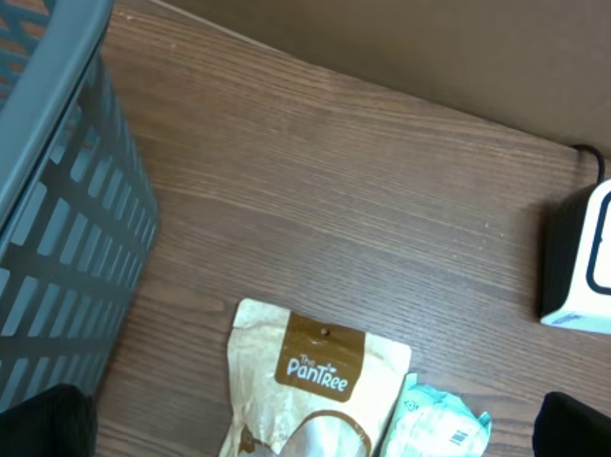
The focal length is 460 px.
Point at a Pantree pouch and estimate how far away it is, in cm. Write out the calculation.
Location: (317, 371)
Edge pixels: (231, 402), (377, 441)
Apparent span = sqrt((377 - 231)^2 + (441 - 402)^2) = 151 px
True span: about 12.2 cm
Depth = focal length * true span / apparent span = 460 * 12.2 / 151 = 37.2 cm
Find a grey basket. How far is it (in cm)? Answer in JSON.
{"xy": [7, 210], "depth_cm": 15.0}
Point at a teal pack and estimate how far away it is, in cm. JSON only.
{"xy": [438, 437], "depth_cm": 37.3}
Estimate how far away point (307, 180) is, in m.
0.437
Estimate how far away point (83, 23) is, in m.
0.162
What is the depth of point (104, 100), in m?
0.222
